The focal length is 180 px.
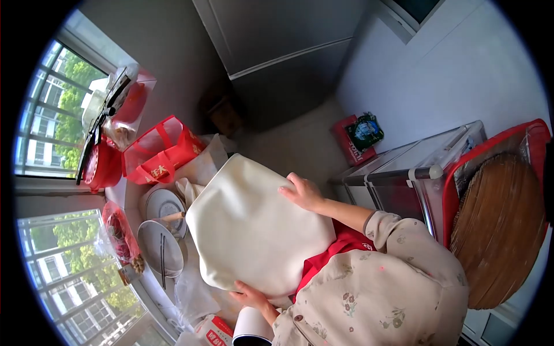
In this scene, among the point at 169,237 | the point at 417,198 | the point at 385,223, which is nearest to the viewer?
the point at 385,223

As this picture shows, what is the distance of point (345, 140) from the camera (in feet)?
4.118

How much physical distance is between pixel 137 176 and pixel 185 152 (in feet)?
0.751

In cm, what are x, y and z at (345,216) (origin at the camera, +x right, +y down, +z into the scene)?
(14.3, 8.4, 41.1)

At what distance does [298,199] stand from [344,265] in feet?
0.672

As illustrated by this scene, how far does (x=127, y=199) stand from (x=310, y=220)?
0.868 metres

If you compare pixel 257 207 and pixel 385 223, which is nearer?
pixel 385 223

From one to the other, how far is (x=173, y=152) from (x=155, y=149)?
22.0 centimetres

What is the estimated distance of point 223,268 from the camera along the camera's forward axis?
43.3 centimetres

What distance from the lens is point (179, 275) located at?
0.535 meters

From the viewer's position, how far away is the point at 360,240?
47.5cm

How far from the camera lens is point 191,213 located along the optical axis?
16.47 inches

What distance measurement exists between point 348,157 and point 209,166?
1.013m

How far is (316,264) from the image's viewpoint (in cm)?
44.3

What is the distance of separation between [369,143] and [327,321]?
1205 mm

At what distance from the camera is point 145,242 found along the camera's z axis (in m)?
0.548

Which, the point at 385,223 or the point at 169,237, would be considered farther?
the point at 169,237

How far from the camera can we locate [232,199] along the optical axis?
0.433m

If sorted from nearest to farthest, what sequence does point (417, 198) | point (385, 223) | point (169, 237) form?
point (385, 223), point (417, 198), point (169, 237)

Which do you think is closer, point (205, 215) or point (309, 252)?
point (205, 215)

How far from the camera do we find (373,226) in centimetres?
35.2

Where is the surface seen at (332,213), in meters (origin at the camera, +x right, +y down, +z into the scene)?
(0.112, 0.075, 0.420)

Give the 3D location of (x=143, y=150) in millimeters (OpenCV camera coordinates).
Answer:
(-594, -132, 547)
